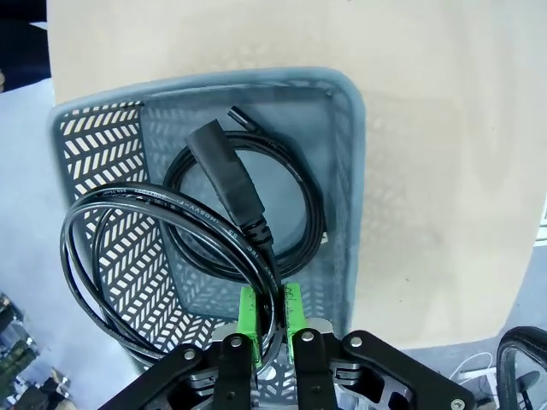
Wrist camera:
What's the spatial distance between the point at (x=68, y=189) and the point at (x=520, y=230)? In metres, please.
approximately 0.46 metres

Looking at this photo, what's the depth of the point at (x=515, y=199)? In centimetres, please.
approximately 27 centimetres

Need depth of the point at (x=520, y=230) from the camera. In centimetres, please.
approximately 29 centimetres

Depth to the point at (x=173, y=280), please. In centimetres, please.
approximately 38 centimetres

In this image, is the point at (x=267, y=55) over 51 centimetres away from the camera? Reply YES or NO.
NO

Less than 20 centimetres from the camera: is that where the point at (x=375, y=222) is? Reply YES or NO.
NO

